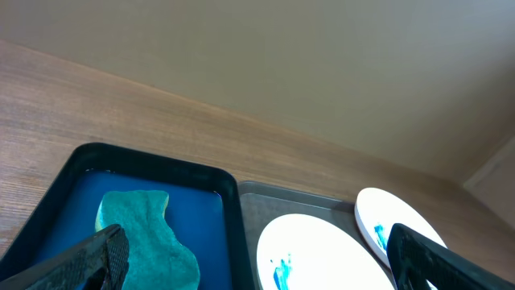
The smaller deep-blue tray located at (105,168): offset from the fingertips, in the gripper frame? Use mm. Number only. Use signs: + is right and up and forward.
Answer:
-181, -88, 193
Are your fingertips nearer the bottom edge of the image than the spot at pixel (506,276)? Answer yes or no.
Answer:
No
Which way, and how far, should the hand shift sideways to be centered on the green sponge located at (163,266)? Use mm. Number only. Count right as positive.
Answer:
-79
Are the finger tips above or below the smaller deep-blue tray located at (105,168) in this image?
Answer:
Below
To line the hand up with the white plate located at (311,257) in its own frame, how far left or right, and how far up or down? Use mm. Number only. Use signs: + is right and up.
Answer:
71, -207
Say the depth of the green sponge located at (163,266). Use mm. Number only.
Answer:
219
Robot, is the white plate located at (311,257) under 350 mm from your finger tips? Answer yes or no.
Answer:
Yes
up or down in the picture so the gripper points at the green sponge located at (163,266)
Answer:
down
